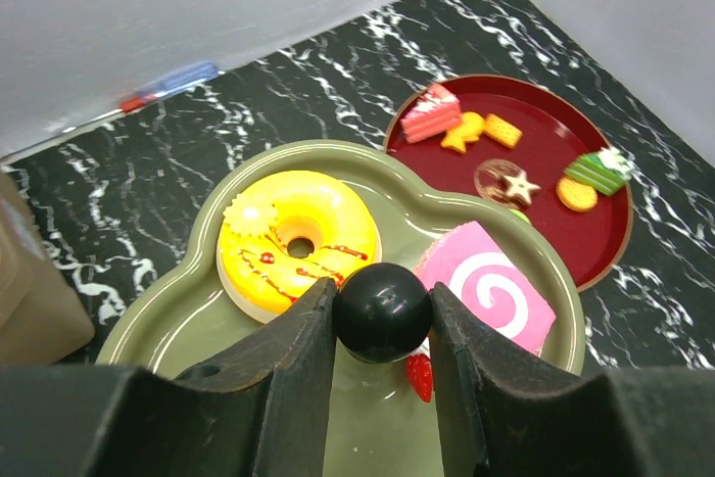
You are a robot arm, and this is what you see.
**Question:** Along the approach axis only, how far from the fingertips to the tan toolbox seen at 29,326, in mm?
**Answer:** 64 millimetres

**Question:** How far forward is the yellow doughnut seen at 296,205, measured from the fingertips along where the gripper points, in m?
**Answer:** 0.039 metres

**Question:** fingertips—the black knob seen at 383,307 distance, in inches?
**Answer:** 1.2 inches

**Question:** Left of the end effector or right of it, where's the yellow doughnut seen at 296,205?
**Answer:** left

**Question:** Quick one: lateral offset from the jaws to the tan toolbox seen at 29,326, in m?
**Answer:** left: 0.248 metres

